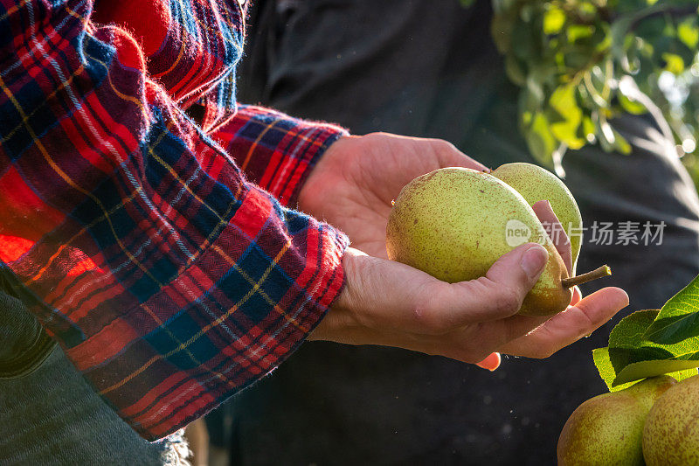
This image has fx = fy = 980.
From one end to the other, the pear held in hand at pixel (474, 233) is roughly nine centimetres.
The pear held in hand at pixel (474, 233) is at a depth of forty-four centimetres.
